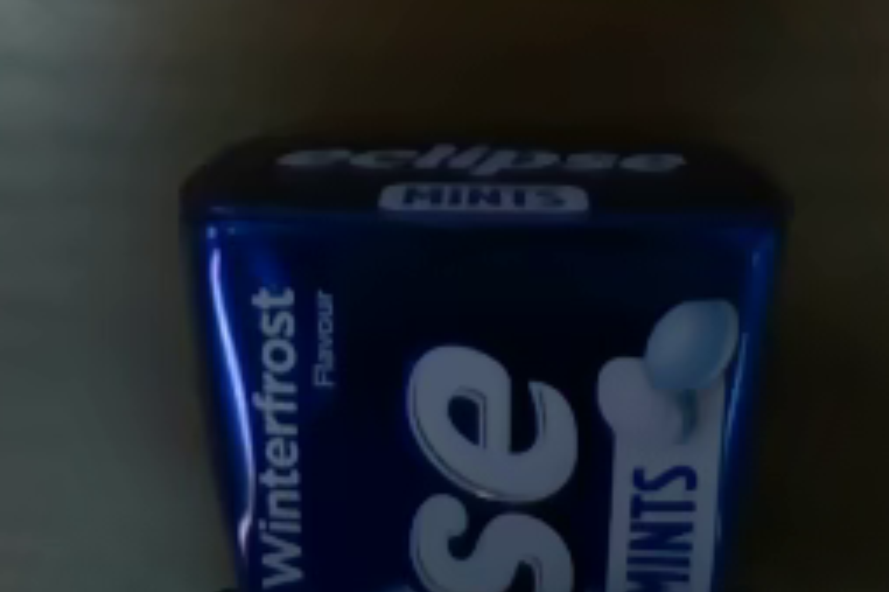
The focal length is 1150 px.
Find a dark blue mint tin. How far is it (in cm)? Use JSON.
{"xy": [481, 303], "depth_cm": 7.0}
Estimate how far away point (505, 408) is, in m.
0.07
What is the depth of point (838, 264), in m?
0.10
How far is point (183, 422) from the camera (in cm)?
10.0
